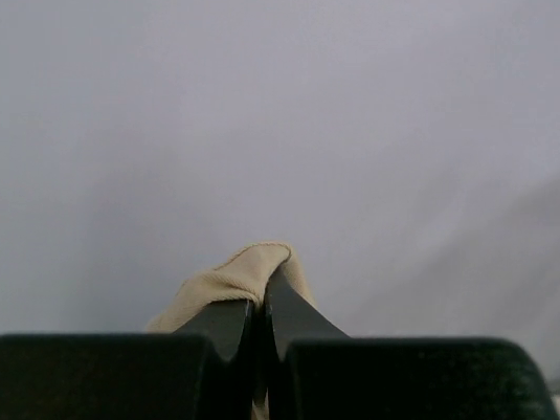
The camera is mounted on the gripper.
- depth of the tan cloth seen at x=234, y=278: 0.116 m
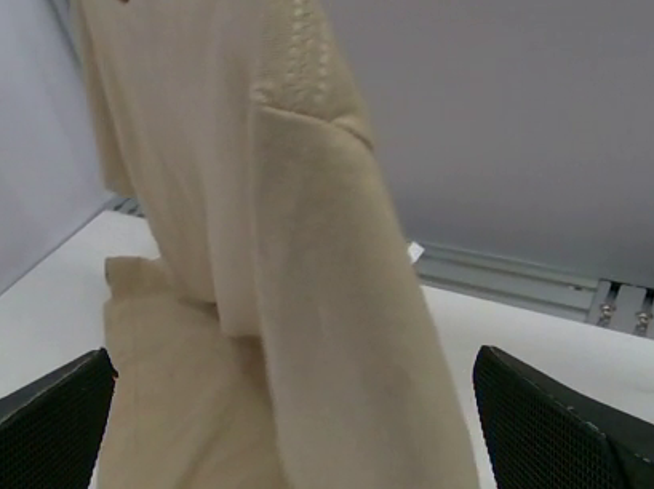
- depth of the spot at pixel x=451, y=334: 0.557 m
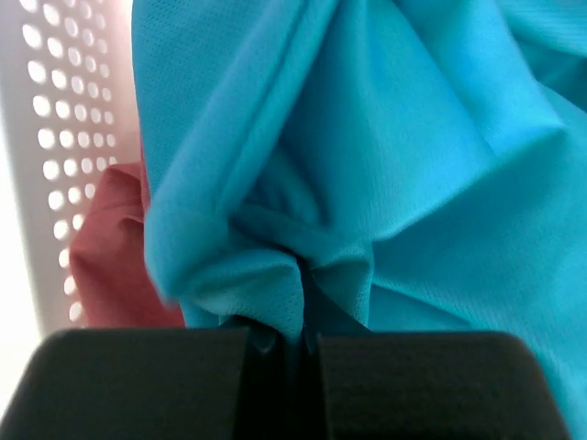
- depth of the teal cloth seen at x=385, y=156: 0.106 m
